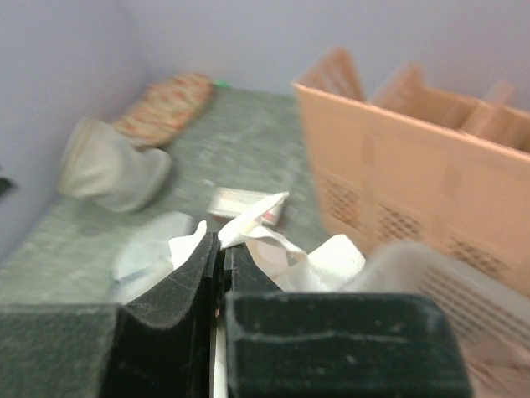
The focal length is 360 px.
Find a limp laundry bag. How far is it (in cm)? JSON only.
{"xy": [113, 175], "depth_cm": 64.3}
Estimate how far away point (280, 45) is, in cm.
71.5
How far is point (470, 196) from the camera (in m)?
0.307
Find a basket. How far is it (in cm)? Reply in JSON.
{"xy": [406, 268], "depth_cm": 41.9}
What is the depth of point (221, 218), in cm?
60.6
